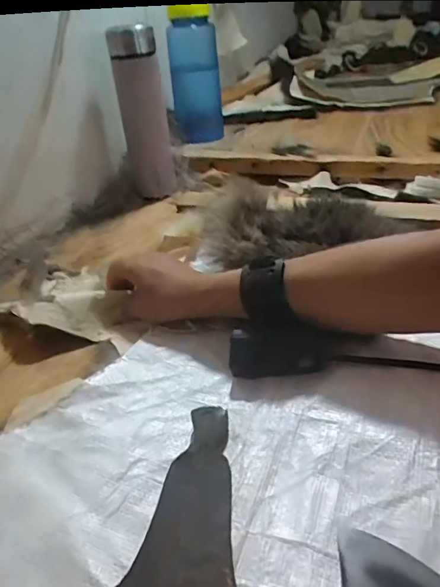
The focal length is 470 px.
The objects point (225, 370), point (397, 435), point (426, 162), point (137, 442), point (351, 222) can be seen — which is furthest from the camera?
point (426, 162)

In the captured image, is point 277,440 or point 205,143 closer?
point 277,440

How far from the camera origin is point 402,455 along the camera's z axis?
28.1 centimetres

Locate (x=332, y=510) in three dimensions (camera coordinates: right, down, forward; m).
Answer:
(0.064, 0.123, 0.268)

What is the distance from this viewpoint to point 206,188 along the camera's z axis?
0.714 m

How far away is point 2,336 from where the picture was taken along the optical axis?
0.457 m

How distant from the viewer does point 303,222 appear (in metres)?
0.463

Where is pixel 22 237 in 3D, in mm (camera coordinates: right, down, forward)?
(-234, -66, 558)

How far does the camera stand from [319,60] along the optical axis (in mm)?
1346

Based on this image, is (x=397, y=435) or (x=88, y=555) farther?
(x=397, y=435)

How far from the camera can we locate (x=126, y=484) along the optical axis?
0.980ft

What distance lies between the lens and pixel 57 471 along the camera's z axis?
0.988 feet

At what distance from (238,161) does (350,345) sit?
0.418m

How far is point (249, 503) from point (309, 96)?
0.810 m

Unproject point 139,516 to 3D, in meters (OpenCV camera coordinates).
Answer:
(-0.048, 0.133, 0.282)

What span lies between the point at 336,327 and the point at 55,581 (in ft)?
0.776

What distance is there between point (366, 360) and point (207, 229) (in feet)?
0.692

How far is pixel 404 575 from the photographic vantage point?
234 mm

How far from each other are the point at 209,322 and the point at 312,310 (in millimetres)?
97

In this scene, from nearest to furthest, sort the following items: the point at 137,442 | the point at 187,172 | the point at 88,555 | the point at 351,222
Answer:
the point at 88,555, the point at 137,442, the point at 351,222, the point at 187,172

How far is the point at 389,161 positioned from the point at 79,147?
0.417 meters

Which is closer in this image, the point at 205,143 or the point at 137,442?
the point at 137,442

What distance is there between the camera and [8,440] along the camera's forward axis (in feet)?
1.057
